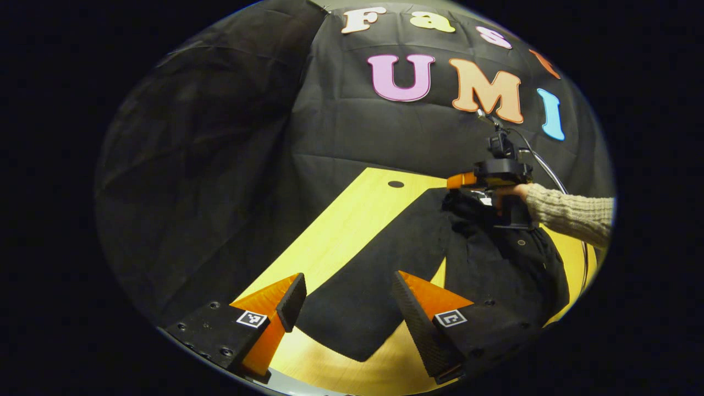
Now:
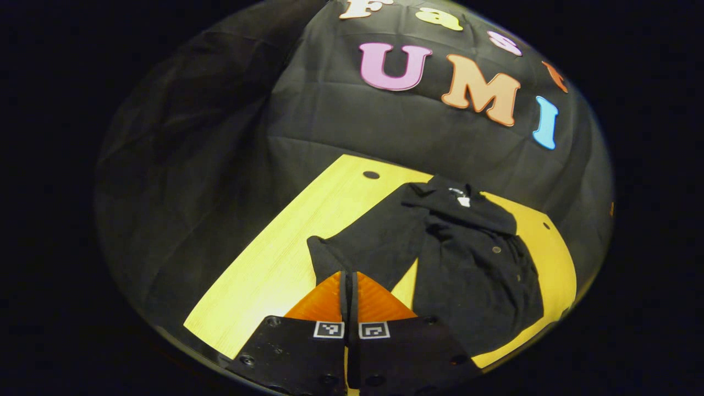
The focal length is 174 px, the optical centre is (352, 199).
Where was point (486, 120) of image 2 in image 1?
[497, 120]
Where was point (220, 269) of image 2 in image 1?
[250, 281]
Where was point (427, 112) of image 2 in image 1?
[440, 119]
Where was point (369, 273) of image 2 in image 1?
[407, 270]
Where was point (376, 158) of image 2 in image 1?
[398, 168]
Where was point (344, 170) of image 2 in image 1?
[369, 182]
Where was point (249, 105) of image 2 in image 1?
[272, 125]
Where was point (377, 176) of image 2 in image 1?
[401, 185]
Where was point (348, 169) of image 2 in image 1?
[373, 181]
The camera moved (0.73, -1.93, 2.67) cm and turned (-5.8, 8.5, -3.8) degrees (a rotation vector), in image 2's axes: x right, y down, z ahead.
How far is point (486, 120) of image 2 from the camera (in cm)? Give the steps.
Match in image 1: (497, 120)
Lens distortion: too large to triangulate
Depth by eye ≈ 45.0 cm
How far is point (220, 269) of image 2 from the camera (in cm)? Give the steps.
Match in image 1: (250, 281)
Lens distortion: too large to triangulate
Depth by eye ≈ 47.4 cm
